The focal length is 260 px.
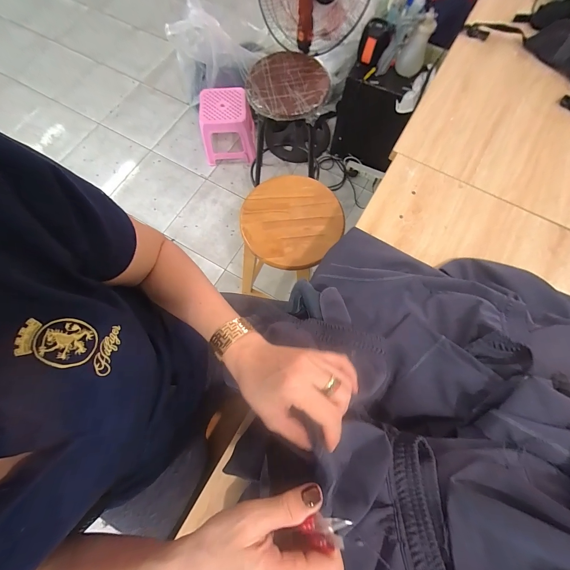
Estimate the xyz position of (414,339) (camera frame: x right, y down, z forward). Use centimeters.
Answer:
(20.4, 8.7, 41.8)

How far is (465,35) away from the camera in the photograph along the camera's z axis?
0.67m

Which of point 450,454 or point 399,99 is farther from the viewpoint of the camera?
point 399,99

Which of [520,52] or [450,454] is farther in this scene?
[520,52]

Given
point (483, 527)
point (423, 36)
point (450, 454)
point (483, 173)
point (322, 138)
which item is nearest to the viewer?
point (483, 527)

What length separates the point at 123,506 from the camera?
0.38 metres

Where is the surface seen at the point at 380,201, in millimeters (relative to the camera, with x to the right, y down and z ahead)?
(200, -176, 554)

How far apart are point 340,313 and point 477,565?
0.939 ft

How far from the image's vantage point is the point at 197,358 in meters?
0.41

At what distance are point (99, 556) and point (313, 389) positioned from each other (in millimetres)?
241

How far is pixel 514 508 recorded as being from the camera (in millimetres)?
252

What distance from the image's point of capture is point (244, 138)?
134.2 cm

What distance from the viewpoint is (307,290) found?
407 millimetres

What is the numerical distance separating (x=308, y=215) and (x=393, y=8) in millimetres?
968

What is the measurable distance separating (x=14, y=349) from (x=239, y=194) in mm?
1421

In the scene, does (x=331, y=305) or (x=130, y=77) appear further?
(x=130, y=77)

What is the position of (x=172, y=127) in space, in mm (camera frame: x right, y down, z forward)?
(-658, -923, 1549)

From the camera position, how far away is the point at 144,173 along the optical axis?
1500mm

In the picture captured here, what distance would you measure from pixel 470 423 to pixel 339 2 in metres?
1.46

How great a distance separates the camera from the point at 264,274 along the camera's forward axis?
1381 mm

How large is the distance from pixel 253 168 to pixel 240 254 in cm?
52.3

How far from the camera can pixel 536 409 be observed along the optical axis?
319mm

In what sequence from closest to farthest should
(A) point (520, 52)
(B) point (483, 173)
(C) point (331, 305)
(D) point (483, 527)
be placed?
1. (D) point (483, 527)
2. (C) point (331, 305)
3. (B) point (483, 173)
4. (A) point (520, 52)
